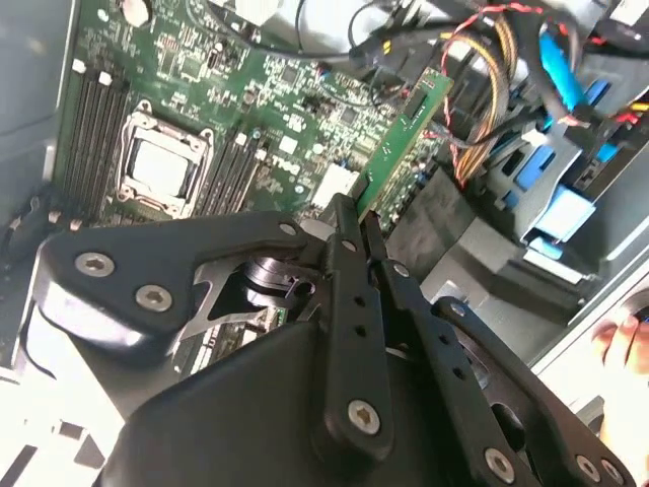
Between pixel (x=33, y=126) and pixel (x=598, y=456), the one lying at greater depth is pixel (x=33, y=126).
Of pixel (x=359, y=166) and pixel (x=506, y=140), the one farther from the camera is pixel (x=359, y=166).
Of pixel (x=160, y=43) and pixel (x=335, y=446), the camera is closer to pixel (x=335, y=446).
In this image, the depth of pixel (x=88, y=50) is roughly 318 mm.
